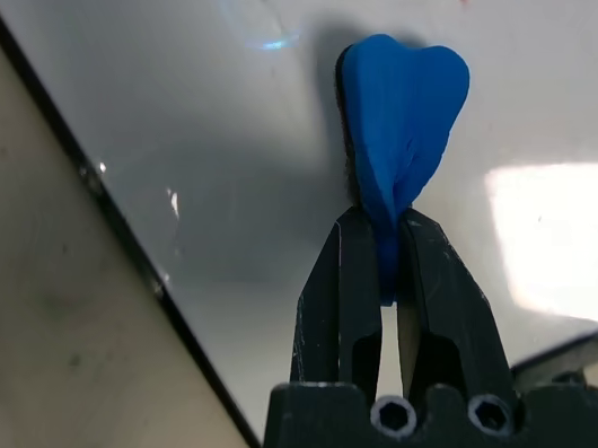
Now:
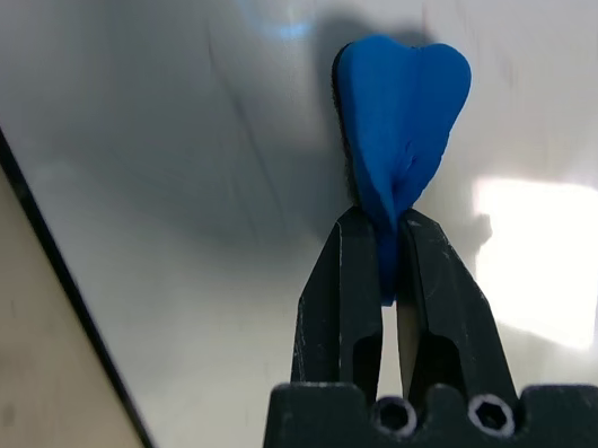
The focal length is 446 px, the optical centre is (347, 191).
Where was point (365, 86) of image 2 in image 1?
moved
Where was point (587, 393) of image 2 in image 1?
on the gripper
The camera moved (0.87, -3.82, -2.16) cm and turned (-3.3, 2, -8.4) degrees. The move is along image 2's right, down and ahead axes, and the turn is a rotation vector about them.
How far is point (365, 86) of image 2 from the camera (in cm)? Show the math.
In image 1: it moved, so can't triangulate
Depth by eye: about 11.5 cm
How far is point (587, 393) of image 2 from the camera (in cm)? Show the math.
In image 1: it moves with the camera, so can't triangulate
Depth by eye: about 6.4 cm
